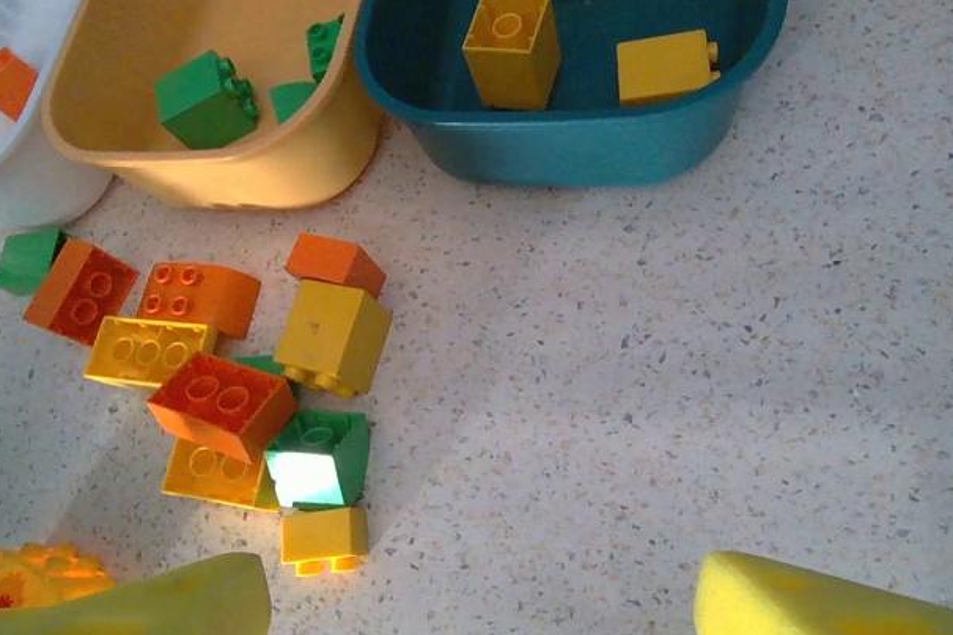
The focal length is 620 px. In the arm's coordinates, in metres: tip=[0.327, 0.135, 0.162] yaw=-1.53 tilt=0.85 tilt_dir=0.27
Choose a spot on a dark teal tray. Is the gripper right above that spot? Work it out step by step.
Dark teal tray: at (582, 143)
Going straight down, the gripper lands at: (579, 585)
Error right in the image: about 0.016 m
Error up in the image: about 0.153 m
Image right, in the arm's axes = (cos(yaw), sin(yaw)) = (cos(-1.53), sin(-1.53)) = (0.041, -0.999)
Image up, in the arm's axes = (-sin(yaw), cos(yaw)) = (0.999, 0.041)
Move = error right * image right + error up * image up = 0.016 * (0.041, -0.999) + 0.153 * (0.999, 0.041) = (0.154, -0.010) m
Target = tip + move = (0.327, 0.135) + (0.154, -0.010) = (0.481, 0.125) m
Distance to move = sqrt(0.154^2 + (-0.010)^2) = 0.154 m
Lined up (within 0.02 m)? 0.154 >= 0.02, so no
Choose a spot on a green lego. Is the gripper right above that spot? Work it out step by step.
Green lego: at (208, 106)
Going straight down, the gripper lands at: (579, 585)
Error right in the image: about -0.172 m
Error up in the image: about 0.232 m
Image right, in the arm's axes = (cos(yaw), sin(yaw)) = (cos(-1.53), sin(-1.53)) = (0.041, -0.999)
Image up, in the arm's axes = (-sin(yaw), cos(yaw)) = (0.999, 0.041)
Move = error right * image right + error up * image up = -0.172 * (0.041, -0.999) + 0.232 * (0.999, 0.041) = (0.225, 0.181) m
Target = tip + move = (0.327, 0.135) + (0.225, 0.181) = (0.552, 0.316) m
Distance to move = sqrt(0.225^2 + 0.181^2) = 0.289 m
Lined up (within 0.02 m)? 0.289 >= 0.02, so no
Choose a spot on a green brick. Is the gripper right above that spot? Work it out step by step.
Green brick: at (316, 459)
Going straight down, the gripper lands at: (579, 585)
Error right in the image: about -0.096 m
Error up in the image: about 0.046 m
Image right, in the arm's axes = (cos(yaw), sin(yaw)) = (cos(-1.53), sin(-1.53)) = (0.041, -0.999)
Image up, in the arm's axes = (-sin(yaw), cos(yaw)) = (0.999, 0.041)
Move = error right * image right + error up * image up = -0.096 * (0.041, -0.999) + 0.046 * (0.999, 0.041) = (0.042, 0.098) m
Target = tip + move = (0.327, 0.135) + (0.042, 0.098) = (0.369, 0.233) m
Distance to move = sqrt(0.042^2 + 0.098^2) = 0.107 m
Lined up (within 0.02 m)? 0.107 >= 0.02, so no
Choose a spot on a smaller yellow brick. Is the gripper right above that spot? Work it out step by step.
Smaller yellow brick: at (139, 352)
Going straight down, the gripper lands at: (579, 585)
Error right in the image: about -0.198 m
Error up in the image: about 0.104 m
Image right, in the arm's axes = (cos(yaw), sin(yaw)) = (cos(-1.53), sin(-1.53)) = (0.041, -0.999)
Image up, in the arm's axes = (-sin(yaw), cos(yaw)) = (0.999, 0.041)
Move = error right * image right + error up * image up = -0.198 * (0.041, -0.999) + 0.104 * (0.999, 0.041) = (0.096, 0.202) m
Target = tip + move = (0.327, 0.135) + (0.096, 0.202) = (0.423, 0.337) m
Distance to move = sqrt(0.096^2 + 0.202^2) = 0.224 m
Lined up (within 0.02 m)? 0.224 >= 0.02, so no
